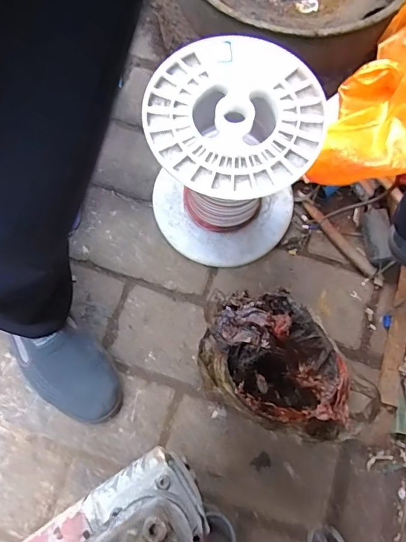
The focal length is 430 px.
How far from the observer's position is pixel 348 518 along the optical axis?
1.895 ft

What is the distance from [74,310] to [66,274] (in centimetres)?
11.5

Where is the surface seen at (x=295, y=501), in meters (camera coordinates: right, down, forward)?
(0.124, 0.308, 0.582)

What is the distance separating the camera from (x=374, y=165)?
1.951 ft

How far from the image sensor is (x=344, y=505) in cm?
58.2

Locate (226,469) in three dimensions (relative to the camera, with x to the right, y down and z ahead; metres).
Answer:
(0.031, 0.270, 0.593)

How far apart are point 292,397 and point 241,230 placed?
26.4cm

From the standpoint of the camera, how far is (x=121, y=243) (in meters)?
0.681

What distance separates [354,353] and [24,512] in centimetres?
50.4

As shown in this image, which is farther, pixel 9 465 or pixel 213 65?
pixel 9 465

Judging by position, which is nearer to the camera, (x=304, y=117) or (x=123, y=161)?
(x=304, y=117)

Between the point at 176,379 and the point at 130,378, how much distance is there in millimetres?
66

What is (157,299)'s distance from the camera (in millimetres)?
653

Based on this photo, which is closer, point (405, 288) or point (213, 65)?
point (213, 65)

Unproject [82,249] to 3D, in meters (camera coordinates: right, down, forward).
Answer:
(-0.188, -0.033, 0.676)

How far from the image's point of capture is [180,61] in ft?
1.652

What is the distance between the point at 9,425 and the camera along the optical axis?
606 mm

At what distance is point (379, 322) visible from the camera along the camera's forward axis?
0.648 m

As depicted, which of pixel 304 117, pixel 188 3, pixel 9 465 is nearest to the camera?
pixel 304 117

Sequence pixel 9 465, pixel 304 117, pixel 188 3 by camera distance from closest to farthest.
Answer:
pixel 304 117
pixel 9 465
pixel 188 3

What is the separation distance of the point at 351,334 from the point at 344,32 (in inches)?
16.96

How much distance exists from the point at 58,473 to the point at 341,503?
1.252 feet

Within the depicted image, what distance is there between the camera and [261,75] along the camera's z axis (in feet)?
1.632
